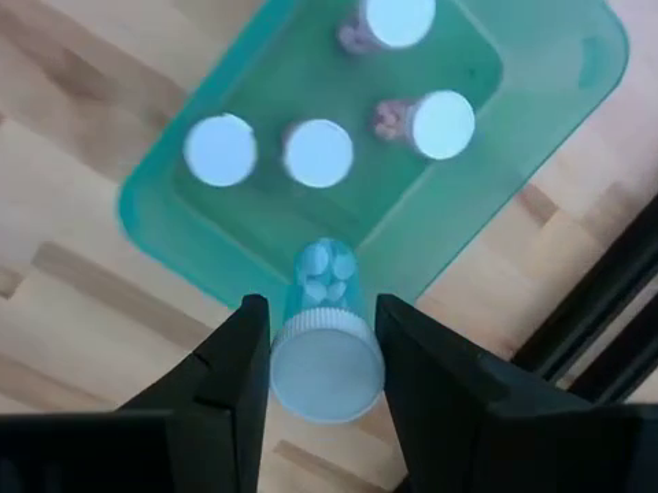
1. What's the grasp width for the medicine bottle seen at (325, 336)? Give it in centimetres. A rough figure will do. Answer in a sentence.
Measured across, the medicine bottle seen at (325, 336) comes to 2 cm.
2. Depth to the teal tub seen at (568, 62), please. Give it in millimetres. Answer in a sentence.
The teal tub seen at (568, 62) lies at roughly 191 mm from the camera.
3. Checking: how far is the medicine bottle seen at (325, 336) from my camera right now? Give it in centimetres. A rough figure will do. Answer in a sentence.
The medicine bottle seen at (325, 336) lies at roughly 10 cm from the camera.
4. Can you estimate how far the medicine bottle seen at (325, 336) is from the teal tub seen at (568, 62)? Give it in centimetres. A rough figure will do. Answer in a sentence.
The distance separating the teal tub seen at (568, 62) and the medicine bottle seen at (325, 336) is roughly 18 cm.
